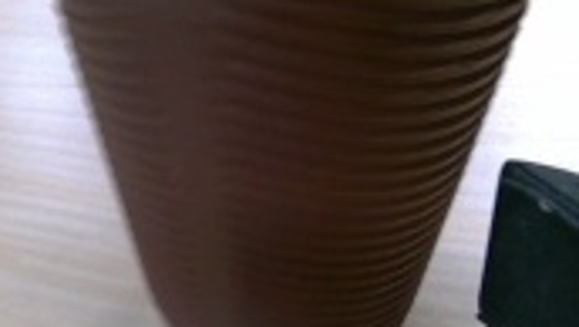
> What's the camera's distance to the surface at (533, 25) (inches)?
11.5in
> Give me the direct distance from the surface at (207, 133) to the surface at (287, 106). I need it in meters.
0.013m
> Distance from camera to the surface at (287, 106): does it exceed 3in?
yes
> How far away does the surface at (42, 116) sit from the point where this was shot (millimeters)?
244mm
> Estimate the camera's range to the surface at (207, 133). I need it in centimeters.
11.0cm
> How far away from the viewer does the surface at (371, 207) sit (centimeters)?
12.4cm
